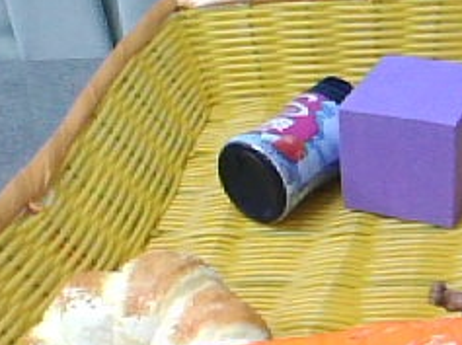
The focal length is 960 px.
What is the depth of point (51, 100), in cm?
72.2
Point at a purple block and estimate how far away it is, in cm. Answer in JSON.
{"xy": [414, 121], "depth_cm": 44.8}
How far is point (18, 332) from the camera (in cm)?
40.0
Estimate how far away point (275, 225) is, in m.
0.500
